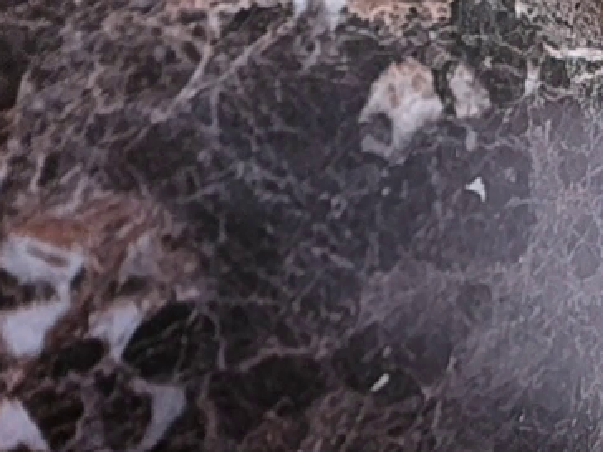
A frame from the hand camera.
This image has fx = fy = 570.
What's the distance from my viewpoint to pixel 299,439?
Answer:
about 7 centimetres
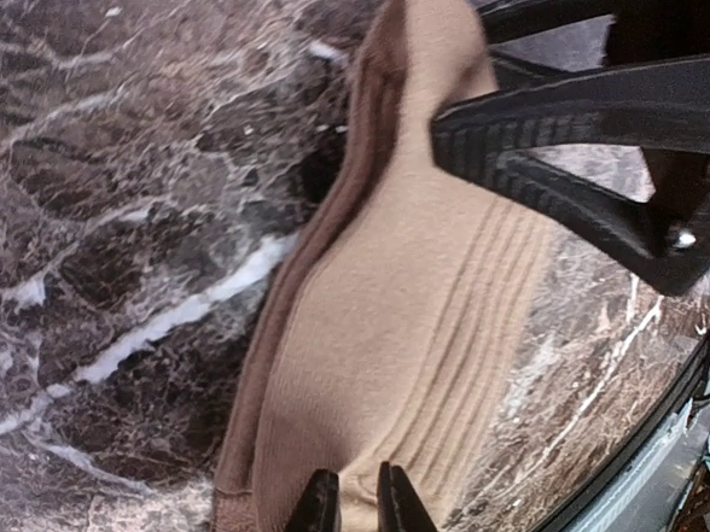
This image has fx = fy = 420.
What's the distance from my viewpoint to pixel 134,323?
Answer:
about 9 centimetres
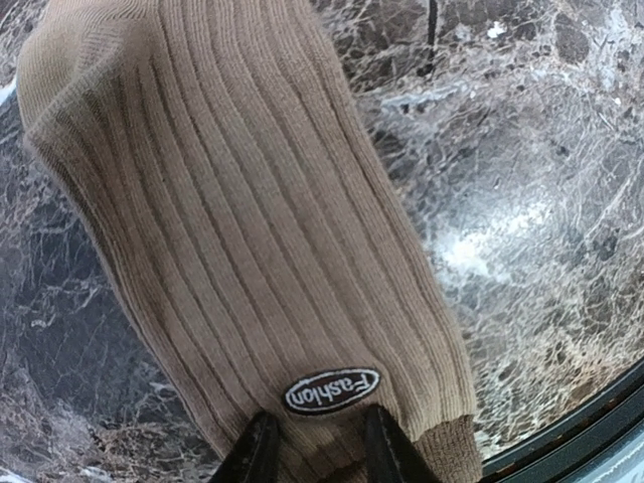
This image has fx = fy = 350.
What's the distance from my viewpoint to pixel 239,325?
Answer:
about 8 centimetres
